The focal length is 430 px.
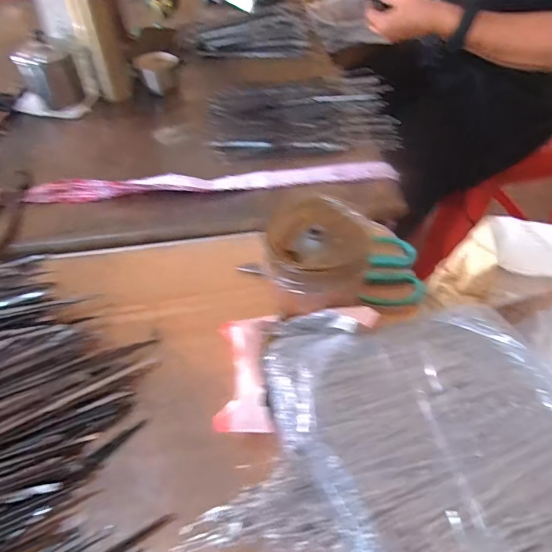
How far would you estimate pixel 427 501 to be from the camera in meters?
0.254

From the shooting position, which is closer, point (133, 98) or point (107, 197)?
point (107, 197)

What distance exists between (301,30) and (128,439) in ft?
2.405

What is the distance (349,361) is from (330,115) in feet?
1.335

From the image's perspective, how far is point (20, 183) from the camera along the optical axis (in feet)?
1.729

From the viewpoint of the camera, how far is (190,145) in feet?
1.940

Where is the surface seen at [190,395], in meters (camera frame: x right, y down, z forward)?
(-0.074, 0.103, 0.372)

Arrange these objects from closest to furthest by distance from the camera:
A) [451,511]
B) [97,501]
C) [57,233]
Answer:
[451,511] → [97,501] → [57,233]

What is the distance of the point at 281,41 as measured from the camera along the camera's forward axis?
0.760 m

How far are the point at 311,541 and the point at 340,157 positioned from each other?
1.425 ft

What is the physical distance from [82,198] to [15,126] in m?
0.219

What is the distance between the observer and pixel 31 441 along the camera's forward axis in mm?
325

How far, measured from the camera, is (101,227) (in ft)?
1.654

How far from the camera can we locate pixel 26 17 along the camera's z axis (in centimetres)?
96.2

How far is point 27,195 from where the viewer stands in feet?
1.647

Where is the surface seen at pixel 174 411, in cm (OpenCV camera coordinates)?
(-8.6, 11.4, 36.4)

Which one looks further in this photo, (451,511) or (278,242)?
(278,242)

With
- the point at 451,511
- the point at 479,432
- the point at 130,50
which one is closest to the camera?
the point at 451,511

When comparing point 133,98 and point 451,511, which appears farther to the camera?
point 133,98

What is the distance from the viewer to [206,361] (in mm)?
391

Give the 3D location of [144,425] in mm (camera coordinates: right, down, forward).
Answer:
(-110, 124, 357)

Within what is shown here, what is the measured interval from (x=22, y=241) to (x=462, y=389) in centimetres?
47.3

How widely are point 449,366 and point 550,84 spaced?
2.112ft
